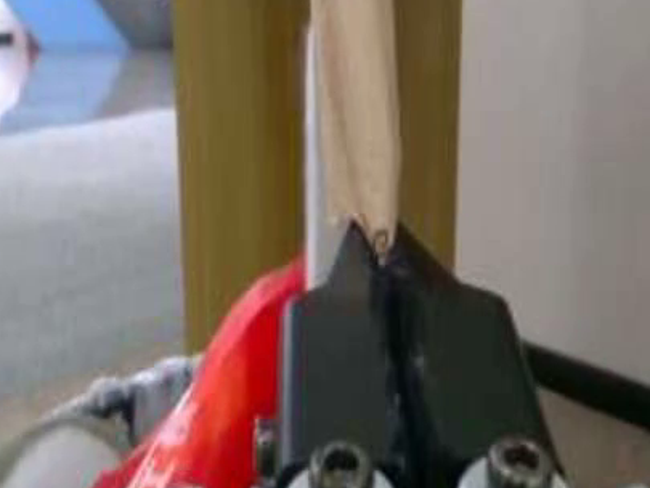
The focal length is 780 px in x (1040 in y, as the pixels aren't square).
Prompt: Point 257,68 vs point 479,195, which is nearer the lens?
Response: point 257,68

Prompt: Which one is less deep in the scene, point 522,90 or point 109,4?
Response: point 522,90

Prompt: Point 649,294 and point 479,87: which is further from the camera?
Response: point 479,87

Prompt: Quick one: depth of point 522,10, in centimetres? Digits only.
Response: 123

